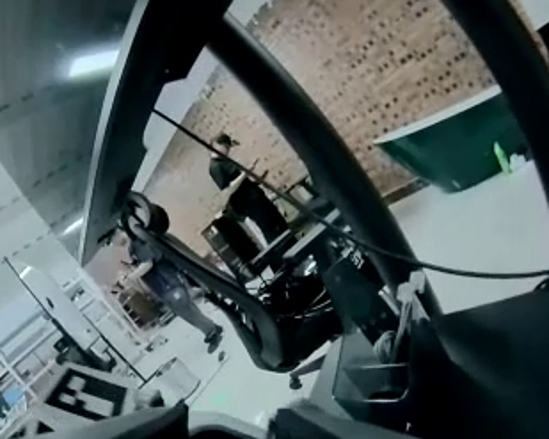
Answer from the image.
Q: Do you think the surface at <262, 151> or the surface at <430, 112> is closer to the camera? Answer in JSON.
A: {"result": "surface at <430, 112>"}
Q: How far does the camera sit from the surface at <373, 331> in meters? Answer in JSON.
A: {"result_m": 0.2}
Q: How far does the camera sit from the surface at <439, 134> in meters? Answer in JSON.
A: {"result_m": 1.9}
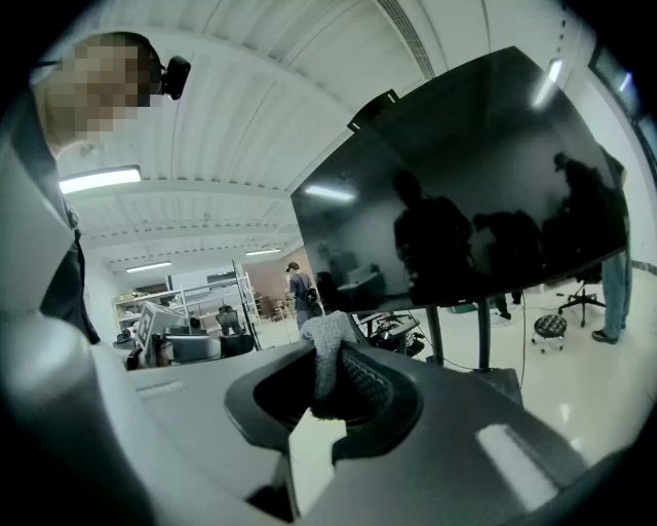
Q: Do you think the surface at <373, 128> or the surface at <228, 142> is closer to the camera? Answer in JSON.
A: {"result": "surface at <373, 128>"}
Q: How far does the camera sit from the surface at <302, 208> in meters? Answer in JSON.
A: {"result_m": 0.8}
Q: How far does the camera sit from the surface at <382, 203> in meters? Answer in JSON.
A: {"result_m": 0.5}
